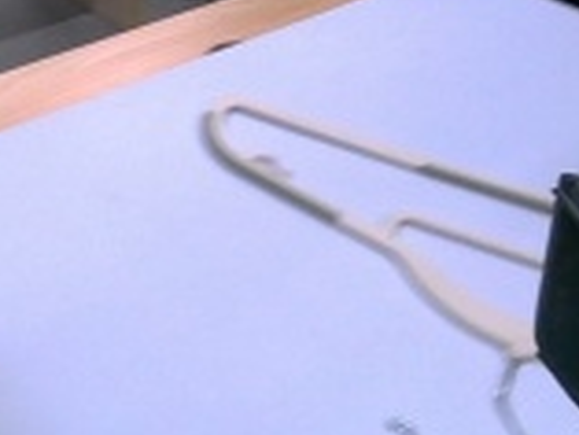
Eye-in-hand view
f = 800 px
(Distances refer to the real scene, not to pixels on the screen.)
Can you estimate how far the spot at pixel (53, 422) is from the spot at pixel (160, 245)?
11.8 centimeters

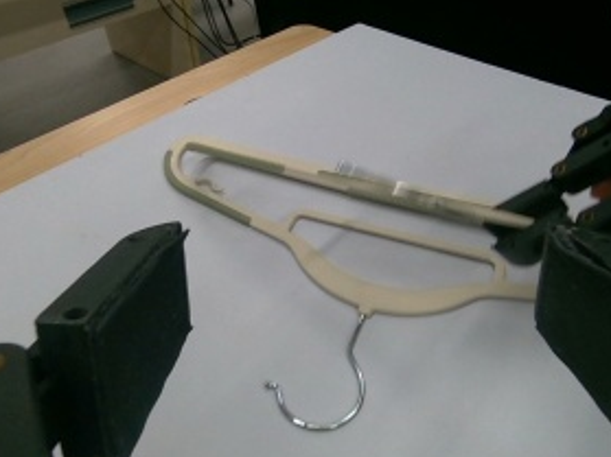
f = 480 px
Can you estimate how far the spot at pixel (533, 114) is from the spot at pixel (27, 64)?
207.9 centimeters

